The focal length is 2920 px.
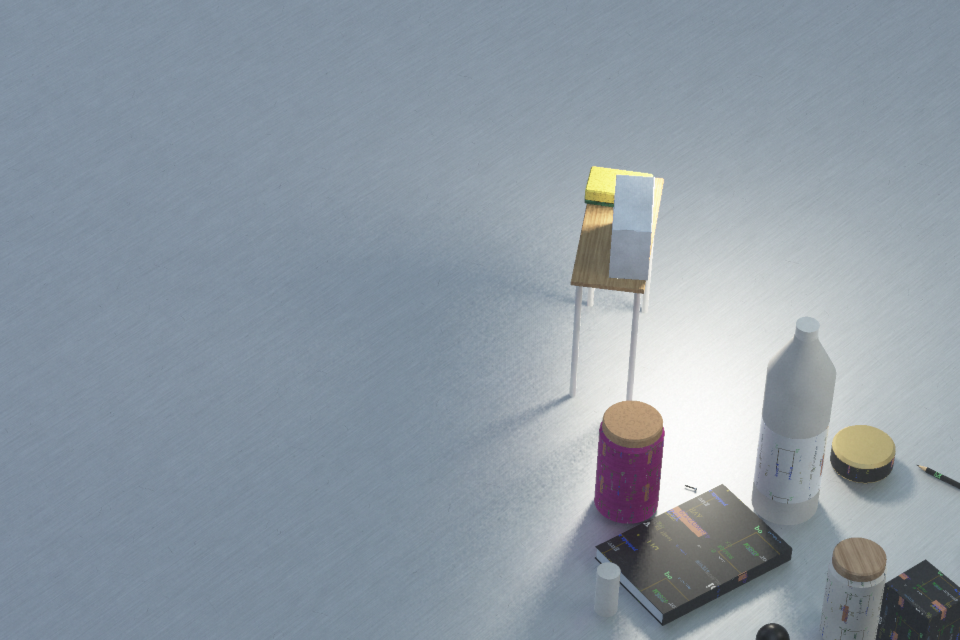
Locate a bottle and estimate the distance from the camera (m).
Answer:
(794, 428), 3.712 m

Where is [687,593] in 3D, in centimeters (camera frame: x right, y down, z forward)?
(26.3, 34.7, 369.8)

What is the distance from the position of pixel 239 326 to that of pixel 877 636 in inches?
42.08

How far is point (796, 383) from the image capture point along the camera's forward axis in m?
3.671

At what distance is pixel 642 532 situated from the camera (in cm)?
377.8

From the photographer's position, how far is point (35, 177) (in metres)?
4.338

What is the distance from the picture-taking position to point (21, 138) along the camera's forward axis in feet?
14.463

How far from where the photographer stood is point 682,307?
13.620ft

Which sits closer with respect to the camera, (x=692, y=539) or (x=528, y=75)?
(x=692, y=539)

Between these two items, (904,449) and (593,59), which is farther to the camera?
(593,59)

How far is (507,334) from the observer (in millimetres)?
4098

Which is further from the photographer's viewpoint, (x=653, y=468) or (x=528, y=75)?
(x=528, y=75)

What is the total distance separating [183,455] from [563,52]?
107.6 centimetres

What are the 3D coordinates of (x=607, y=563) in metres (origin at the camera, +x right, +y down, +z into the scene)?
(0.160, 0.306, 3.668)

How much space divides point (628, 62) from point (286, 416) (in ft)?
3.184

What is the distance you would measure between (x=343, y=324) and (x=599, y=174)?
1.408 ft

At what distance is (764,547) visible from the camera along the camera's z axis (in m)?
3.763

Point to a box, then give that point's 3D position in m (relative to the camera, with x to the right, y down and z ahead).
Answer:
(632, 227), at (0.199, -0.120, 3.799)

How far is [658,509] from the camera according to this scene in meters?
3.841
